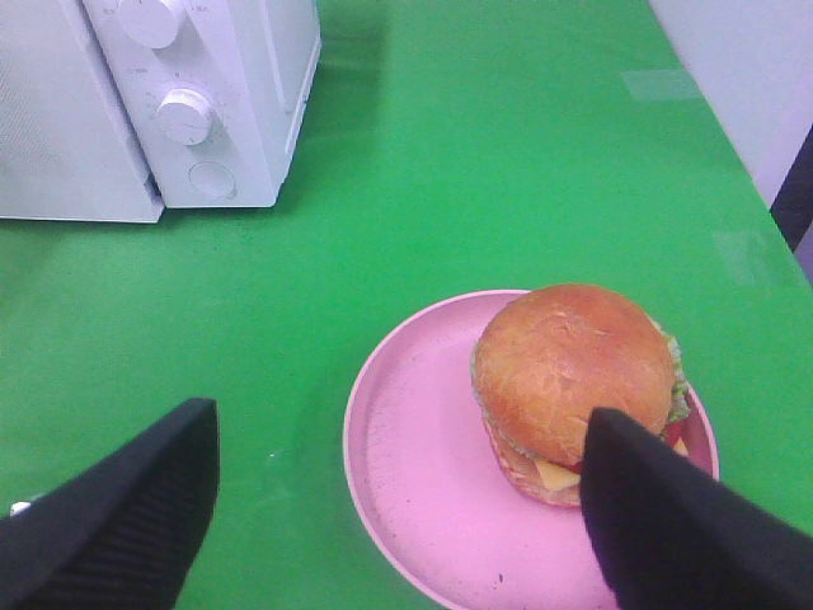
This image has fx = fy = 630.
Do the fingers need to come up or go down in the wrist cam's view to aim at the pink plate @ [407, 472]?
Answer:
down
How far forward, along the gripper's axis, is the pink plate @ [407, 472] from the tips of the jaws in inches? Just the number.
Answer:
8.0
